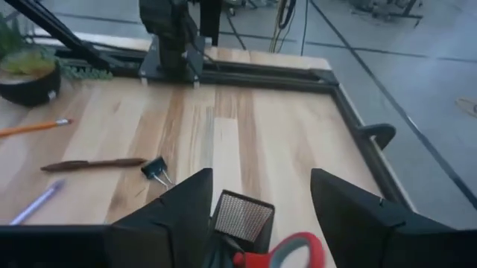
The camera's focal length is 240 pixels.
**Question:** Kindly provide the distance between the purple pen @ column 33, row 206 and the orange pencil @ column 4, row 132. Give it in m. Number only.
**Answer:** 0.158

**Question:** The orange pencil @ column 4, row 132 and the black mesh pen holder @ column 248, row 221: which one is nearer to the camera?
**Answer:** black mesh pen holder

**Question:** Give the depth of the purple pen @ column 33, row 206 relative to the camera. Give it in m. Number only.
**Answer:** 0.293

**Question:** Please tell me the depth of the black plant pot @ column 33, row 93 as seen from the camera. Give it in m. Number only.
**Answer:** 0.389

